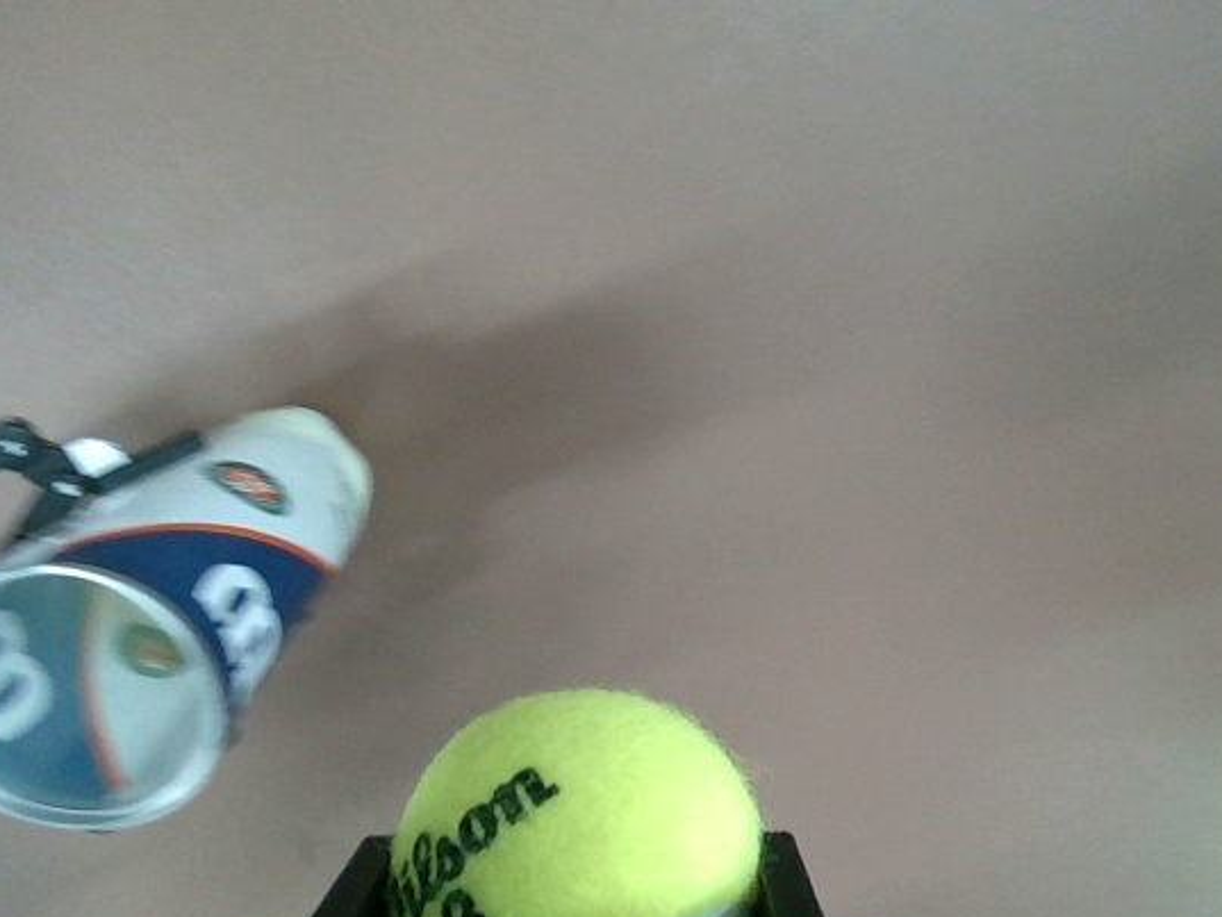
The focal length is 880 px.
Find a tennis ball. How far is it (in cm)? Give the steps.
Position in the image: (576, 843)
Endpoints: (390, 890), (754, 890)
Apparent size = 754 − 390 = 364 px
Actual size ≈ 5.6 cm
Depth = focal length × actual size ÷ apparent size = 880 × 5.6 ÷ 364 = 13.5 cm
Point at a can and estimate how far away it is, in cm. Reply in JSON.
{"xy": [80, 676], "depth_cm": 26.5}
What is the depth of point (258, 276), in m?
0.393
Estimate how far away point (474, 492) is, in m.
0.435
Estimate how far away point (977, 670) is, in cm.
47.1
